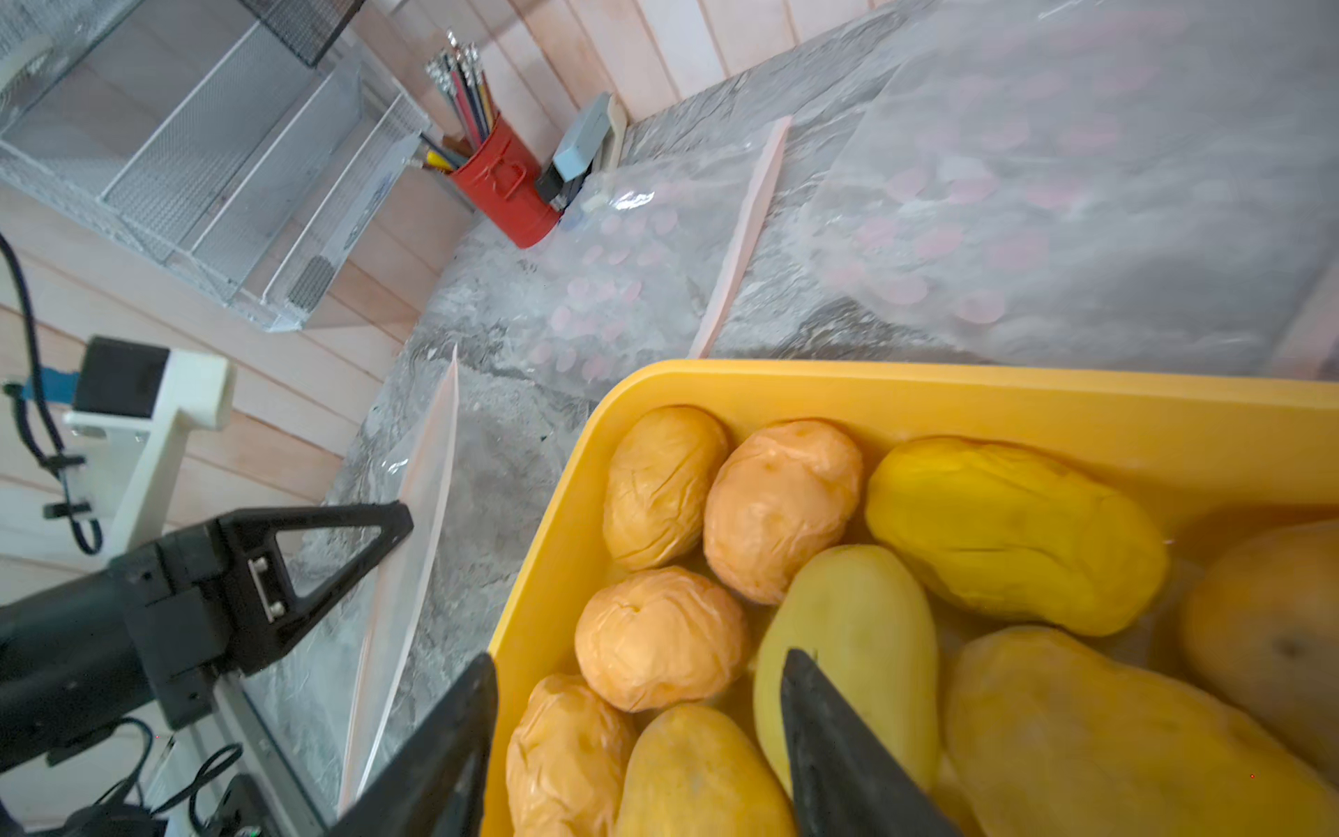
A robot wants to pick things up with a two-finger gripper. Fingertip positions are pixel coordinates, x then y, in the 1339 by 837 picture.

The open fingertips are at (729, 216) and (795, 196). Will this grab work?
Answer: Yes

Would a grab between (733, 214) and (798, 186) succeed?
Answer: Yes

